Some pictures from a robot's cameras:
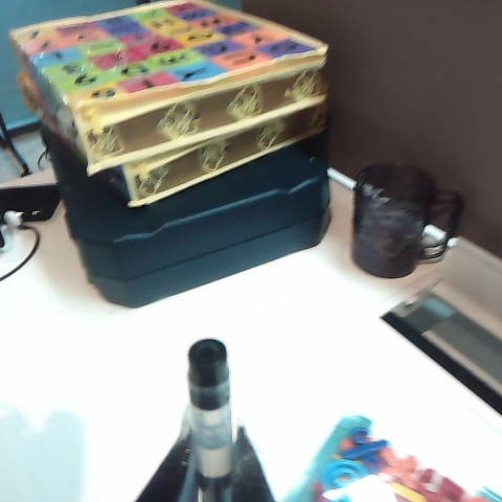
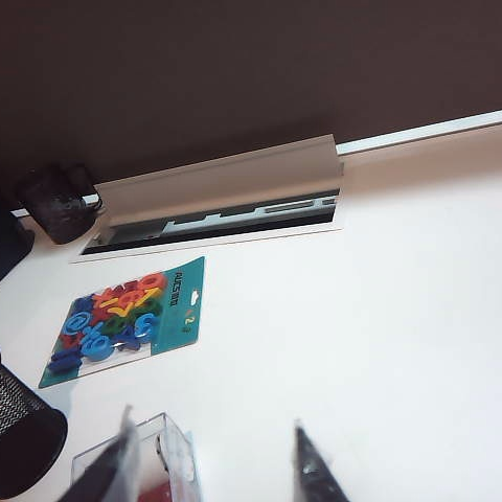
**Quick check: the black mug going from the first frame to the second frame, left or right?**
Left.

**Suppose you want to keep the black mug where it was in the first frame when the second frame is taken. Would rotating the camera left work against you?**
No.

